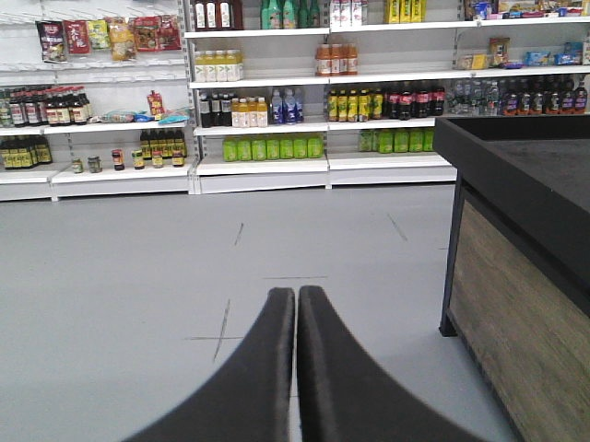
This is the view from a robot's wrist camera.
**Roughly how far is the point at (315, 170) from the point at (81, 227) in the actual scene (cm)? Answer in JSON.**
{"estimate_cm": 140.5}

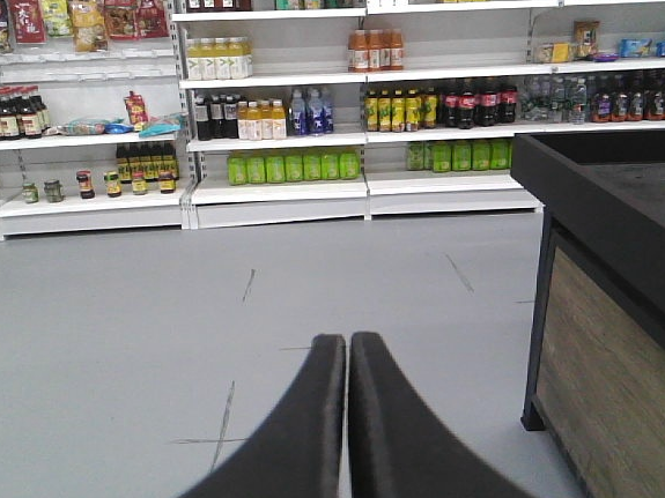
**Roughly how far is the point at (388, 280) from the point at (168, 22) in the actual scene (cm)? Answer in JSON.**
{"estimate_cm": 167.9}

